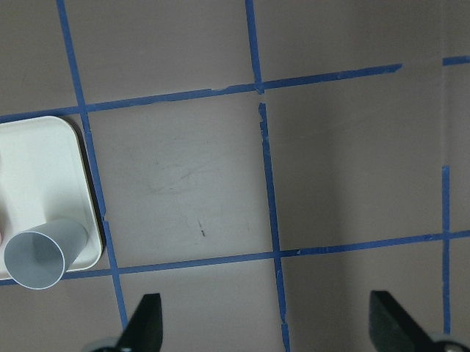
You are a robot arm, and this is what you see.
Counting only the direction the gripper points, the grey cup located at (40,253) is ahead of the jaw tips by 29.7 cm.
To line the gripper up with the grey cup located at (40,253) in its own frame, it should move 28.5 cm left and 8.1 cm down.
